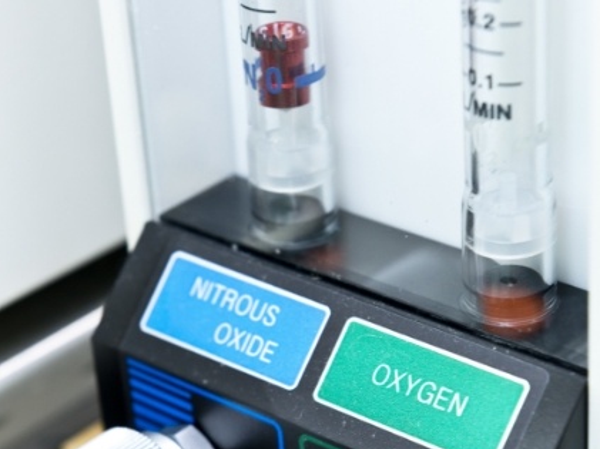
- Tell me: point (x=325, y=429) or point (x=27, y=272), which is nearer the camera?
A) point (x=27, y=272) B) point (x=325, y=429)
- B) point (x=325, y=429)
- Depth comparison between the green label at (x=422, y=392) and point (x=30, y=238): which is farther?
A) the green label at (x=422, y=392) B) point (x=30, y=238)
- B) point (x=30, y=238)
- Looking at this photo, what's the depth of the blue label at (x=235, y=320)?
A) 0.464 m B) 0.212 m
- A) 0.464 m
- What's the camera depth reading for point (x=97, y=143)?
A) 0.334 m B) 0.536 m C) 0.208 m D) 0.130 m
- B) 0.536 m
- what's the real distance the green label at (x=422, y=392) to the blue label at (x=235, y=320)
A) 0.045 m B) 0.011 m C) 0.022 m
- A) 0.045 m
